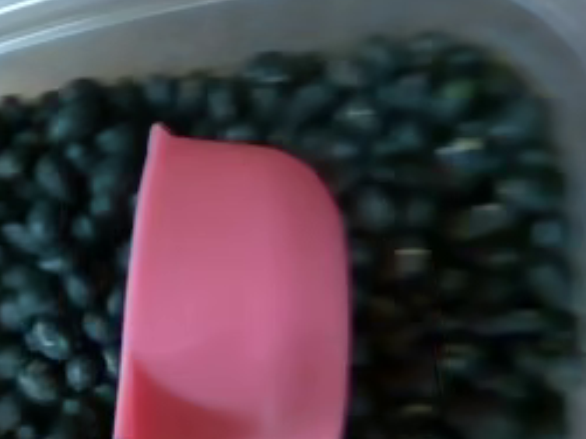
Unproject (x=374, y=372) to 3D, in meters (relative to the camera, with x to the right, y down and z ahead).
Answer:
(0.015, 0.031, 0.159)

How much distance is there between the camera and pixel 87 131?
6.21 inches

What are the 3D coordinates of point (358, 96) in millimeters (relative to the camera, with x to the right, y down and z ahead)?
(12, -24, 155)

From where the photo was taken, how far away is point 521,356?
150 mm

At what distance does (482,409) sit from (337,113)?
62 millimetres

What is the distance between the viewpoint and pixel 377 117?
15.5cm

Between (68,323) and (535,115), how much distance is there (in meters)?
0.101

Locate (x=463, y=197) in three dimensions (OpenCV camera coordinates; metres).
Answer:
(0.031, -0.004, 0.153)

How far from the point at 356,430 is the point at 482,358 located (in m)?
0.029

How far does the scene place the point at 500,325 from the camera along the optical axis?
0.152 metres

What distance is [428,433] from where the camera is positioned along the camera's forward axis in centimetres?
15.5

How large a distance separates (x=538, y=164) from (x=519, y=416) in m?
0.046

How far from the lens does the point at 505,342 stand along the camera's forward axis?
0.501 ft

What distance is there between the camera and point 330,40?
15.8 cm

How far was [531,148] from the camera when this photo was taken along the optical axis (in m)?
0.149

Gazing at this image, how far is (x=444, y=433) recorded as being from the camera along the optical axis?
0.155 metres
